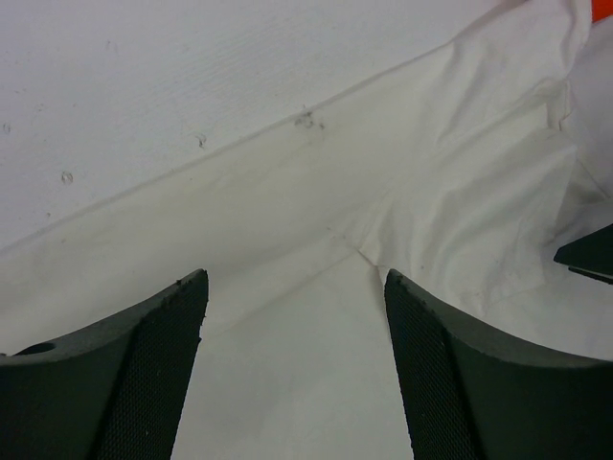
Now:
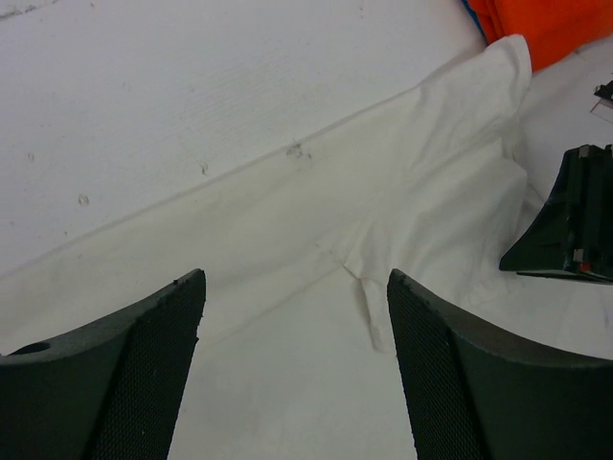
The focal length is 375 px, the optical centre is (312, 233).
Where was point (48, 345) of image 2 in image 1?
on the gripper
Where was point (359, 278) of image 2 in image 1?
[376, 265]
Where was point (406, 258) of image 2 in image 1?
[430, 244]
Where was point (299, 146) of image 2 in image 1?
[310, 114]
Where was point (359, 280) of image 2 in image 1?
[376, 267]
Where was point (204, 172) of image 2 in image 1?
[202, 145]
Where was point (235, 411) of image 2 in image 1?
[236, 408]
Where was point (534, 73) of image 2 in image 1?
[595, 23]
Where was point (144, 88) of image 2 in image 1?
[131, 47]
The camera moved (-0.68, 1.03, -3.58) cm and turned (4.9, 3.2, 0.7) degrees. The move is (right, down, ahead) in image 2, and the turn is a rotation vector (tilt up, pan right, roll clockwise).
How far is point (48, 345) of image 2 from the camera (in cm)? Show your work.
Match in image 1: it moves with the camera, so can't triangulate
Depth ~ 7.8 cm
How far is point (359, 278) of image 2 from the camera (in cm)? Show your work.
Match in image 1: (376, 265)
Lens distortion: small
With the camera's turn undone = (376, 265) rotated by (-4.9, -3.2, -0.7) degrees = (356, 297)
Parallax in y = 297 - 278 = 19 px
Pixels from centre = 297 - 233 = 64 px
Depth = (focal length * move down - pixels from centre * move ahead) / parallax = (375 * 1.03 - 64 * (-3.58)) / 19 = (386.25 - (-229.12)) / 19 = 615.37 / 19 = 32.4 cm
